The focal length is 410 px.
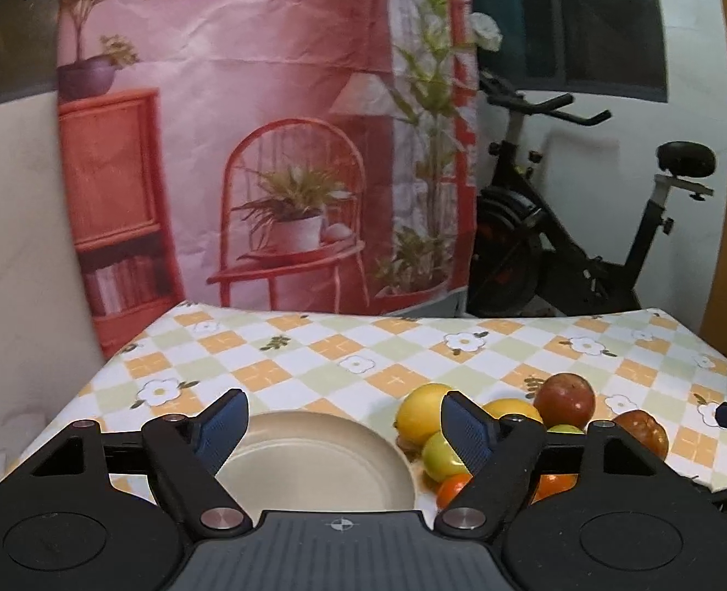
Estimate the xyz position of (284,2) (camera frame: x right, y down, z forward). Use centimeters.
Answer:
(-17.7, -69.5, 78.2)

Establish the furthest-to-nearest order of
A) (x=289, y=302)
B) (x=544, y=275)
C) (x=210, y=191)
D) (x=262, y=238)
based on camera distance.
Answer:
(x=544, y=275) → (x=289, y=302) → (x=262, y=238) → (x=210, y=191)

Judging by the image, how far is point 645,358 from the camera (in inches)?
18.68

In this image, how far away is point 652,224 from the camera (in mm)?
1006

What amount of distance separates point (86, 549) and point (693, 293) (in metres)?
1.652

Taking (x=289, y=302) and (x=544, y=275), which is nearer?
(x=289, y=302)

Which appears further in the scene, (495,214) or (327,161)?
(495,214)

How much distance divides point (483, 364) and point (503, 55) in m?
1.741

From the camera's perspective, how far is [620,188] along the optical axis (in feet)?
4.201

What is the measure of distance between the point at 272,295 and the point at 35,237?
674 millimetres

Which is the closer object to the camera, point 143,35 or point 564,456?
point 564,456

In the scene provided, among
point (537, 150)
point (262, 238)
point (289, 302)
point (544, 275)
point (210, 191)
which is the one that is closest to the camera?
point (210, 191)

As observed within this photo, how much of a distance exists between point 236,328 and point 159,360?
12.8cm

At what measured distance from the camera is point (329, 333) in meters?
0.576

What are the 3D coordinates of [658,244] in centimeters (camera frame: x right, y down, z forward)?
(108.1, -18.9, 121.7)

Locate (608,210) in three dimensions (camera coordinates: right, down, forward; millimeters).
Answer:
(932, -323, 1340)

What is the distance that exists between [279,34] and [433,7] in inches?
22.56

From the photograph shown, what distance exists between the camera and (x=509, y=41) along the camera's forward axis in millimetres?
1610

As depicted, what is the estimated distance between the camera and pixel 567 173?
144.9 cm

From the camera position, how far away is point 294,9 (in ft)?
2.638

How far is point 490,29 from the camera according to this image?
1.519 m

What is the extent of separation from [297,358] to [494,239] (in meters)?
1.151

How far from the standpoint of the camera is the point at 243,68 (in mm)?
785
